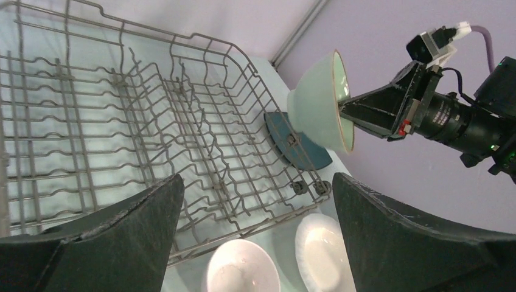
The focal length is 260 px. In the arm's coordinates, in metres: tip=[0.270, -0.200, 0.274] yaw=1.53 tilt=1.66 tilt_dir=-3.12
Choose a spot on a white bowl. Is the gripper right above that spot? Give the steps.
White bowl: pixel (241, 271)
Spot straight below the gripper: below the image
Gap right in the image ~ 0.131 m
Gap up in the image ~ 0.055 m
Image right, in the arm's axes = (cos(yaw), sin(yaw)) = (cos(1.53), sin(1.53)) = (0.041, 0.999)
Image up, in the arm's axes = (-sin(yaw), cos(yaw)) = (-0.999, 0.041)
Move = gap right * image right + gap up * image up = 0.131 * (0.041, 0.999) + 0.055 * (-0.999, 0.041) = (-0.050, 0.133) m
Target = tip + move = (0.270, -0.200) + (-0.050, 0.133) = (0.220, -0.067) m
Distance to move = sqrt((-0.050)**2 + 0.133**2) = 0.142 m
Lined up (within 0.02 m)? 0.142 >= 0.02, so no
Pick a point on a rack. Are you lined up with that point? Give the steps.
Rack: pixel (137, 101)
Spot straight below the gripper: below the image
Gap right in the image ~ -0.106 m
Gap up in the image ~ 0.308 m
Image right, in the arm's axes = (cos(yaw), sin(yaw)) = (cos(1.53), sin(1.53)) = (0.041, 0.999)
Image up, in the arm's axes = (-sin(yaw), cos(yaw)) = (-0.999, 0.041)
Move = gap right * image right + gap up * image up = -0.106 * (0.041, 0.999) + 0.308 * (-0.999, 0.041) = (-0.312, -0.093) m
Target = tip + move = (0.270, -0.200) + (-0.312, -0.093) = (-0.042, -0.293) m
Distance to move = sqrt((-0.312)**2 + (-0.093)**2) = 0.326 m
Lined up (within 0.02 m)? 0.326 >= 0.02, so no
